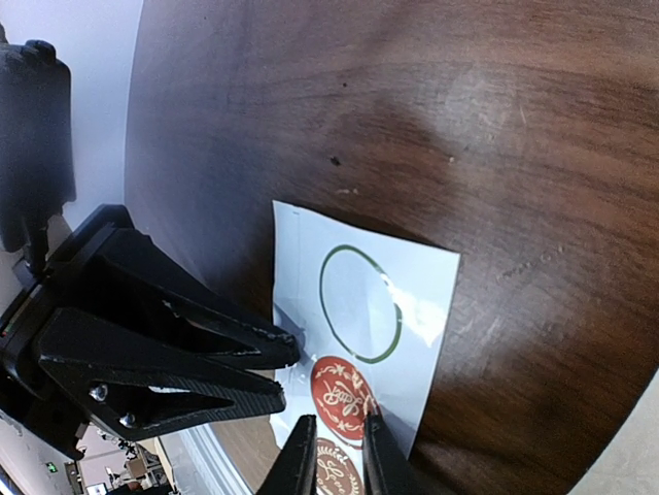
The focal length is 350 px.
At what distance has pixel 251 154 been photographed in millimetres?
130

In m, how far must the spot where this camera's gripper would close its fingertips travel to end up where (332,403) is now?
0.015

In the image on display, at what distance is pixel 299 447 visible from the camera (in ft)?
0.239

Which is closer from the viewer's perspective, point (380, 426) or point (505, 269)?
point (505, 269)

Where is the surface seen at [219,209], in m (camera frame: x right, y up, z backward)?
(-0.055, 0.017, -0.160)

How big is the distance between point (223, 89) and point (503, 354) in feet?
0.500

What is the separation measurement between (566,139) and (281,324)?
0.108 meters

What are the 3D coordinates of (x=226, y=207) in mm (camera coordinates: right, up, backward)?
(-49, 17, -153)

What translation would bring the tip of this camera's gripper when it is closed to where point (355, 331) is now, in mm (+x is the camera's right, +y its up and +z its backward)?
(4, 31, -3)

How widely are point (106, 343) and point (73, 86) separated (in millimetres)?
494

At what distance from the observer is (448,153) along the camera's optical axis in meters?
0.068

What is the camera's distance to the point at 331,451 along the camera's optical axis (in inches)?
4.34

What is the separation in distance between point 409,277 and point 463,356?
0.022 m

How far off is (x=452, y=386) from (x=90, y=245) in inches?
5.28

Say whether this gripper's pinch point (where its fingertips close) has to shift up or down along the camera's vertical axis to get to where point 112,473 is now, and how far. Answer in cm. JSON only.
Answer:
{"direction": "down", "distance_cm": 205.7}

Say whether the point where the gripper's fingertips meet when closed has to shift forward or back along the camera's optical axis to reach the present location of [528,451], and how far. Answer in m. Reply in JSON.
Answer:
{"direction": "back", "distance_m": 0.035}

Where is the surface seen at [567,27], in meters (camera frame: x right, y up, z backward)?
(0.041, 0.038, -0.044)

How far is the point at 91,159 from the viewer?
428 mm

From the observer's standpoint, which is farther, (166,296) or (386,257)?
(166,296)

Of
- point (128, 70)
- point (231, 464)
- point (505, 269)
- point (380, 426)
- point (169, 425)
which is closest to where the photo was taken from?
point (505, 269)

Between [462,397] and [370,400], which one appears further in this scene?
[370,400]

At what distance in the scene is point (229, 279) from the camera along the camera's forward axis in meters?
0.160

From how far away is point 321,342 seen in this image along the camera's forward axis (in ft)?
0.353

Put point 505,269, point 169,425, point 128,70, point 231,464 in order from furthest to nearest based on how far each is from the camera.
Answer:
point 128,70
point 231,464
point 169,425
point 505,269

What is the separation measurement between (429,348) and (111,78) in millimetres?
544

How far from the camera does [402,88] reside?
0.242 ft

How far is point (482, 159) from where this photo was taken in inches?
2.44
